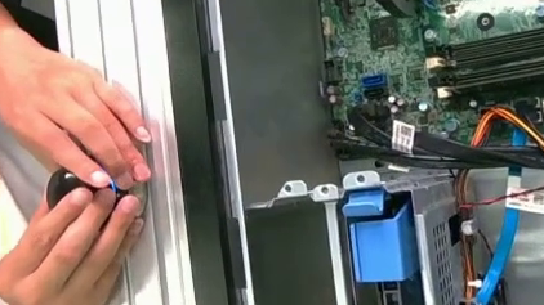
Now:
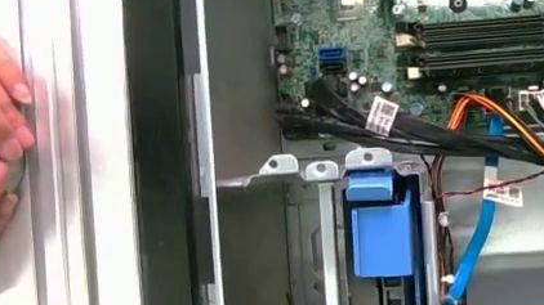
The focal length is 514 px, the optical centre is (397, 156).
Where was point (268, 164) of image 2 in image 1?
[284, 188]
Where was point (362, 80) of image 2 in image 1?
[400, 102]
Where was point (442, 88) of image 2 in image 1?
[473, 103]
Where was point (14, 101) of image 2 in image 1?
[136, 141]
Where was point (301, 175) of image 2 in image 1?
[311, 197]
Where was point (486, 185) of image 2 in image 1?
[509, 194]
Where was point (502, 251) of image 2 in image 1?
out of view
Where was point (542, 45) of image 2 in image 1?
out of view
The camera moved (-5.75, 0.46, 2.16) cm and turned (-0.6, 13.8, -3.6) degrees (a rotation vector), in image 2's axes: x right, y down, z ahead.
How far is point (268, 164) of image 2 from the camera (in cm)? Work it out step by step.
In image 1: (284, 188)
Lens distortion: small
Corrected for the turn = (284, 188) rotated by (0.6, -13.8, 3.6) degrees = (142, 173)
Shift in x = 142 - 268 = -126 px
Pixels from centre = 142 - 397 = -255 px
Depth = (focal length * move right - pixels from centre * move ahead) / shift = (514 * (-5.75) - (-255) * 2.16) / (-126) = (-2955.5 - (-550.8)) / (-126) = -2404.7 / (-126) = 19.1 cm
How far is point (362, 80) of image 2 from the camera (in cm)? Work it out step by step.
In image 1: (400, 102)
Lens distortion: small
Corrected for the turn = (400, 102) rotated by (0.6, -13.8, 3.6) degrees = (278, 91)
Shift in x = 278 - 362 = -84 px
Pixels from centre = 278 - 397 = -119 px
Depth = (focal length * move right - pixels from centre * move ahead) / shift = (514 * (-5.75) - (-119) * 2.16) / (-84) = (-2955.5 - (-257.04)) / (-84) = -2698.46 / (-84) = 32.1 cm
